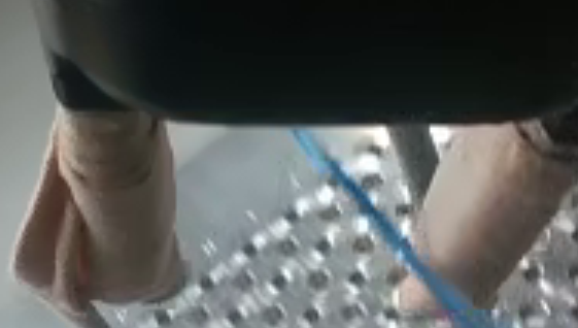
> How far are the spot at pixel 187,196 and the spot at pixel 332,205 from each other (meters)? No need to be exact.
0.06 meters.
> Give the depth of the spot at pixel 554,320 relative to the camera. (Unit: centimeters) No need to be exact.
28 centimeters.
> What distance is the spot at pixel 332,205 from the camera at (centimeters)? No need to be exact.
34 centimeters.
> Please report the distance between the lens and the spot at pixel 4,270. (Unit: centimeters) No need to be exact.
138 centimeters.
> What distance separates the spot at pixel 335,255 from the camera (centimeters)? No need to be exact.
33 centimeters.
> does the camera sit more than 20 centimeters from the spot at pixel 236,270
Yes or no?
Yes.
